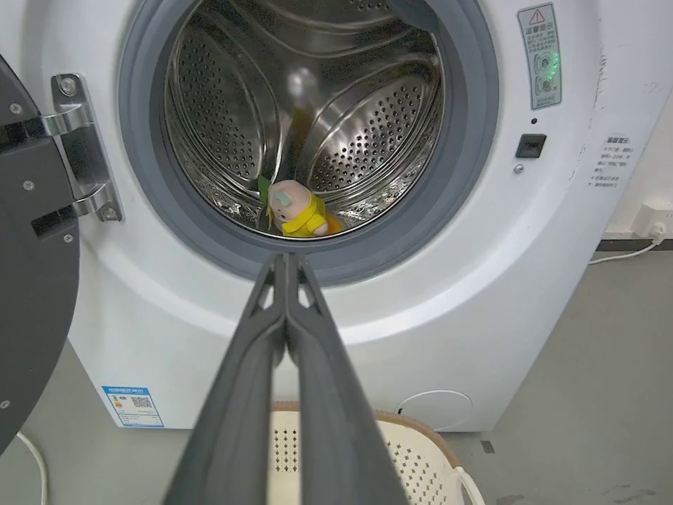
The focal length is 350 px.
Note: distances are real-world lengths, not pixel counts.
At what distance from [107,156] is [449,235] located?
0.35 m

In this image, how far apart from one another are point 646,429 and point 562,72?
26.01 inches

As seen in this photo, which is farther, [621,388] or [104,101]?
[621,388]

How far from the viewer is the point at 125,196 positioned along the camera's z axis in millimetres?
325

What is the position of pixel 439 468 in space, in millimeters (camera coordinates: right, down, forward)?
(123, 264, 434)

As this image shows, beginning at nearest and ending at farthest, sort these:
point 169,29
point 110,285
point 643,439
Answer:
point 169,29 < point 110,285 < point 643,439

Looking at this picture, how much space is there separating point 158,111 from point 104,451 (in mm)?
556

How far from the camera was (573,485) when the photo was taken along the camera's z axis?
54.7 centimetres

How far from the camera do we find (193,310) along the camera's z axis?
0.41m

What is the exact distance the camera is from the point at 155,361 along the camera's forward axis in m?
0.43

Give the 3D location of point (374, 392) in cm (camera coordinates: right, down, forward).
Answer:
(5.1, 19.8, 49.5)

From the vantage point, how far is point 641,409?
66.3 cm

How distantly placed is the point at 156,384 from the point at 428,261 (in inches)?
15.96

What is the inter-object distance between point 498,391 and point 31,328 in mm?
567

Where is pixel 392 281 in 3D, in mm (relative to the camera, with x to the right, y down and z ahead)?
(62, 34, 410)

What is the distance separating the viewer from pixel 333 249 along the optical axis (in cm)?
43.3

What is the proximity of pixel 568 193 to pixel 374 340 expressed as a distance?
25.4cm

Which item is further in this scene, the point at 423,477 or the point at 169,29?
the point at 423,477

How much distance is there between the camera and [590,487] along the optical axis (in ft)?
1.79

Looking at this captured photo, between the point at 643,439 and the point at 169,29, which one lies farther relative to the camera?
the point at 643,439

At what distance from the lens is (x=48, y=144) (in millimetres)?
242

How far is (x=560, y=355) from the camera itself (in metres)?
0.76

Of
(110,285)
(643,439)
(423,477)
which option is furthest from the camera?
(643,439)
